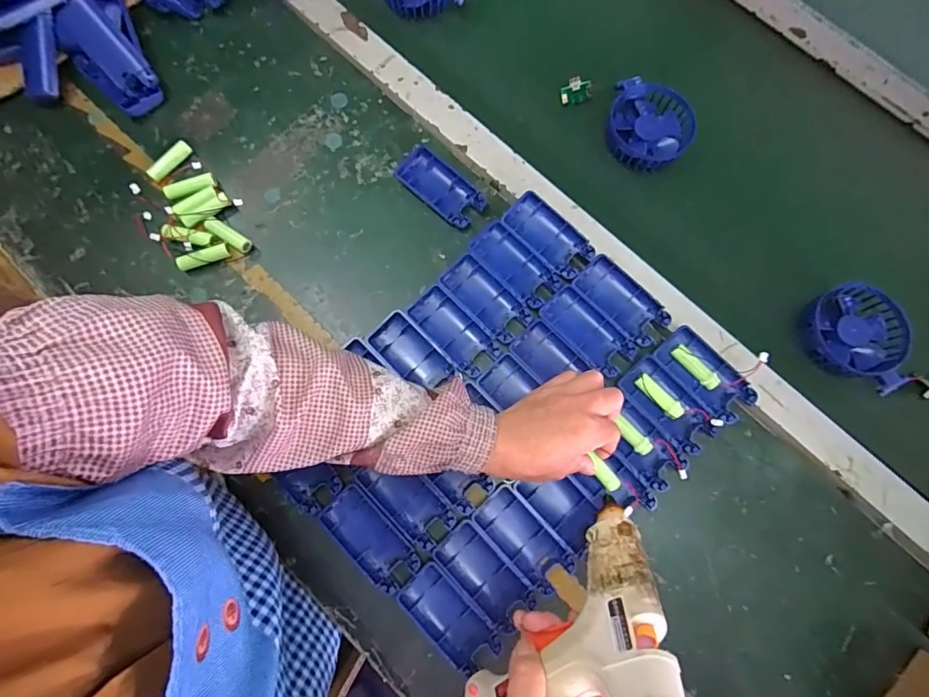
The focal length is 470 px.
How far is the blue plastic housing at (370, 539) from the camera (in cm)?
41.8
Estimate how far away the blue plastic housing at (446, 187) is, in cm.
48.5
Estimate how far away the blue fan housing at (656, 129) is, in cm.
50.0
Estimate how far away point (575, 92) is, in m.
0.509
